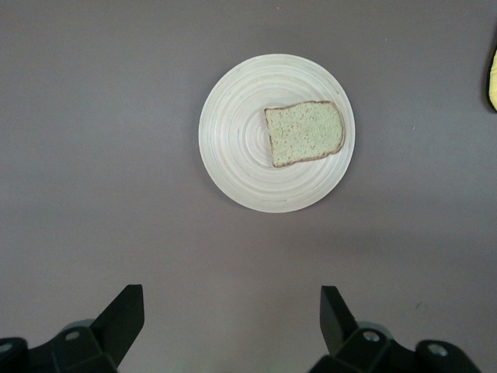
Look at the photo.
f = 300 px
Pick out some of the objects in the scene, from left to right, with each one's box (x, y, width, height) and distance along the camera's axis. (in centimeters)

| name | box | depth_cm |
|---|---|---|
| white round plate | [199, 54, 156, 159] | 61.1 |
| bread slice | [264, 101, 81, 66] | 58.0 |

